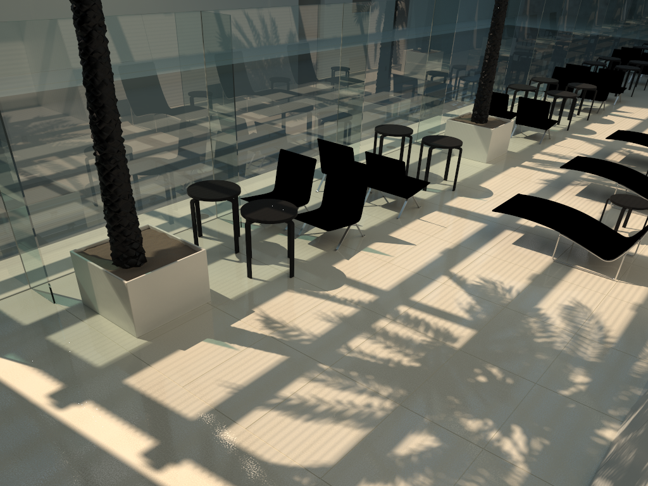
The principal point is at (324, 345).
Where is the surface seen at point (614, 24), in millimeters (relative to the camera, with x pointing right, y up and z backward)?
(9498, 10474, -18021)

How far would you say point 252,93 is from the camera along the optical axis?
7.80m

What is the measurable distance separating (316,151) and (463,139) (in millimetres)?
3405

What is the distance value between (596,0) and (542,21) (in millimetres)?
2898

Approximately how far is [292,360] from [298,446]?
45.8 inches

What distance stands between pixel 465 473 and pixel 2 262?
526 centimetres

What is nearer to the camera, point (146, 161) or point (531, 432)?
point (531, 432)

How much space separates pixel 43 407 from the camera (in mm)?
4780

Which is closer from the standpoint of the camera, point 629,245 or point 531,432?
point 531,432

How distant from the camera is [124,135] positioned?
6535mm

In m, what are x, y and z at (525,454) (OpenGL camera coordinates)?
(1.66, -0.89, -4.55)

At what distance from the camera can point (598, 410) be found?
5023 millimetres

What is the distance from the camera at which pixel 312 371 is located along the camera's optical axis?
17.5 ft

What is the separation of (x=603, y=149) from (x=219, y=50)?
907 cm

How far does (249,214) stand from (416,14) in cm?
635

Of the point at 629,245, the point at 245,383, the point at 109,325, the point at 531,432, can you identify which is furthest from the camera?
the point at 629,245

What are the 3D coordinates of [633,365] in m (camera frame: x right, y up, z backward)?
(3.14, -0.20, -5.61)

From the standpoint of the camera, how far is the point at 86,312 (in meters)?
6.01

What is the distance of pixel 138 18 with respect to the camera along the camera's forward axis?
6.11 metres

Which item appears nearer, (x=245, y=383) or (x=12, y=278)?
(x=245, y=383)

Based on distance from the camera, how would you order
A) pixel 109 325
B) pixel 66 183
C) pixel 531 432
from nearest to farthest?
pixel 531 432, pixel 109 325, pixel 66 183

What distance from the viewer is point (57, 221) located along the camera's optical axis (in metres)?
6.30

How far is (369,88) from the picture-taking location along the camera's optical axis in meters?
9.84
